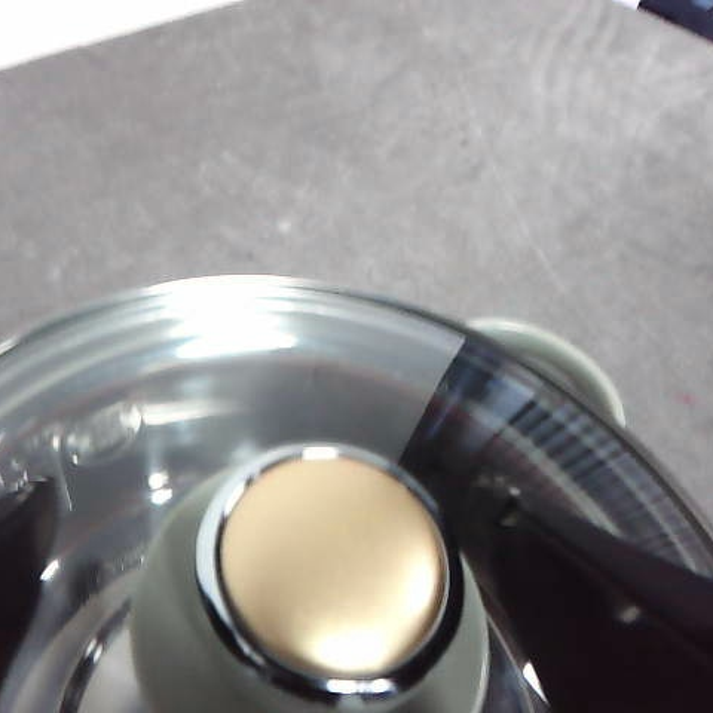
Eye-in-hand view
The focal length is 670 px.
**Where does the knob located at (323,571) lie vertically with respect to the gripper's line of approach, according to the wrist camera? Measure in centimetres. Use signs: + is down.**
+0.3

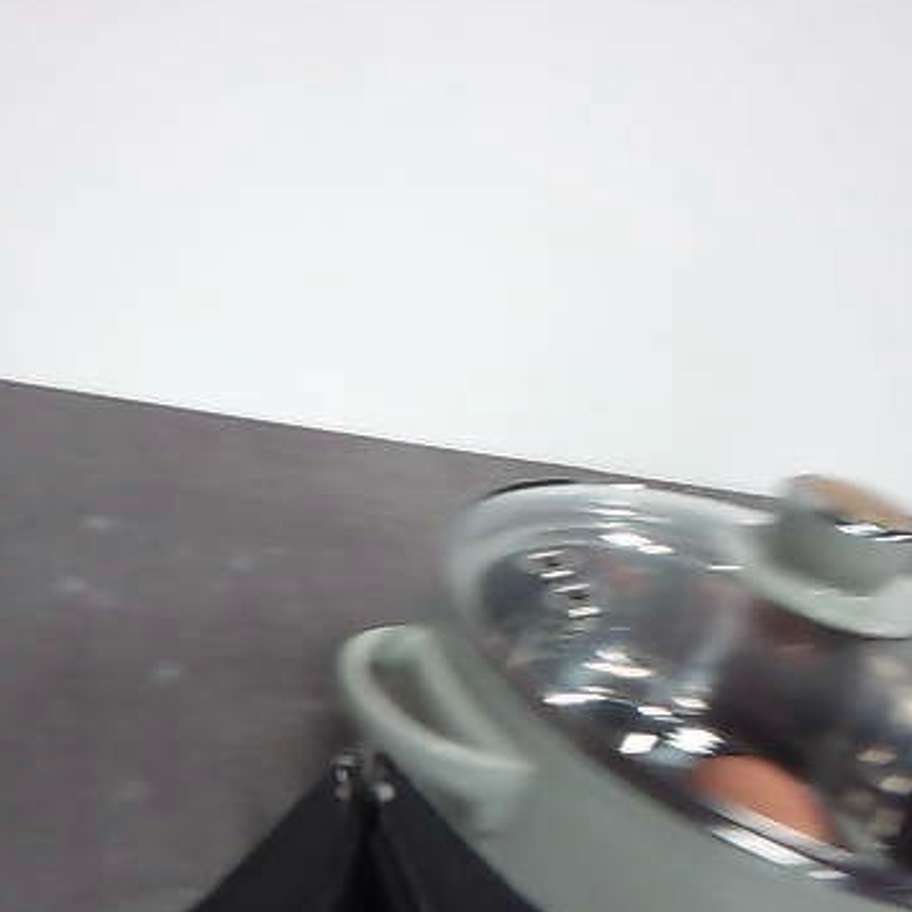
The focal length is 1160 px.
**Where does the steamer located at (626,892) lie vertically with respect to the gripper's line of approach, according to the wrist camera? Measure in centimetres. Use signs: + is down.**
+11.9

